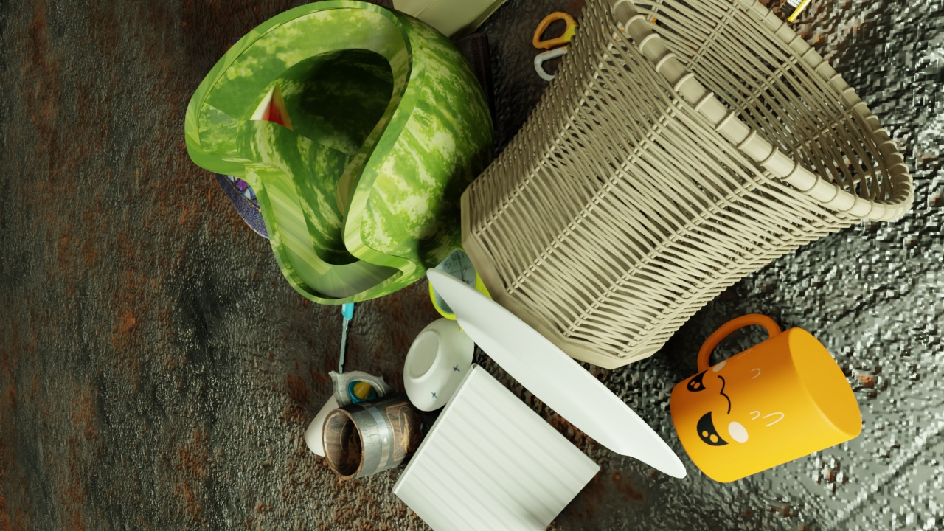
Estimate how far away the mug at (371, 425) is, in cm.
73.7
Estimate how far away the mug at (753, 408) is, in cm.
48.2
